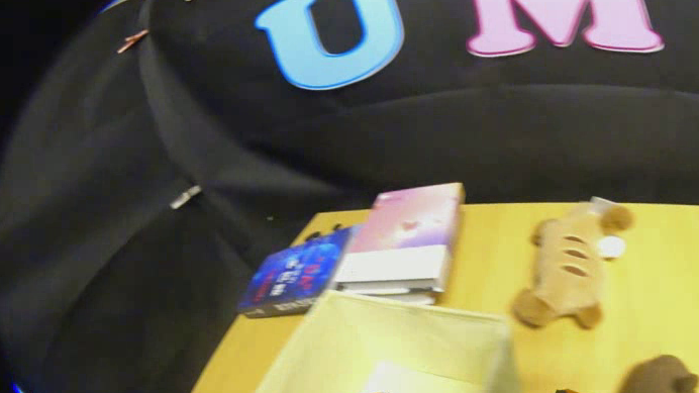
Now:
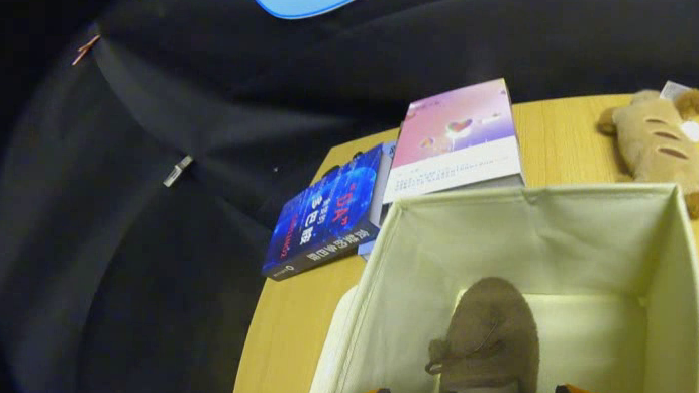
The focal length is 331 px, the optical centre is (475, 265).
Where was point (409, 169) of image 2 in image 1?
[360, 257]
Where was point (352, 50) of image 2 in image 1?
[348, 131]
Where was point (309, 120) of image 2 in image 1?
[306, 182]
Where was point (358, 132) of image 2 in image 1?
[342, 204]
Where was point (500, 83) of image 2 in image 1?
[454, 187]
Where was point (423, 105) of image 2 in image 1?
[389, 198]
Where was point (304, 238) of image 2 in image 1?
[275, 291]
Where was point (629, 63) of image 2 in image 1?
[585, 166]
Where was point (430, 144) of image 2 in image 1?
[381, 239]
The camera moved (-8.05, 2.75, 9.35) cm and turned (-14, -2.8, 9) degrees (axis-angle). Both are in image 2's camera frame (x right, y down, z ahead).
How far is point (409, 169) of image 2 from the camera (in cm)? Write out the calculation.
In image 1: (360, 257)
Lens distortion: too large to triangulate
Depth ≈ 38.0 cm
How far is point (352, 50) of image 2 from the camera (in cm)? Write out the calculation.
In image 1: (348, 131)
Lens distortion: too large to triangulate
Depth ≈ 47.2 cm
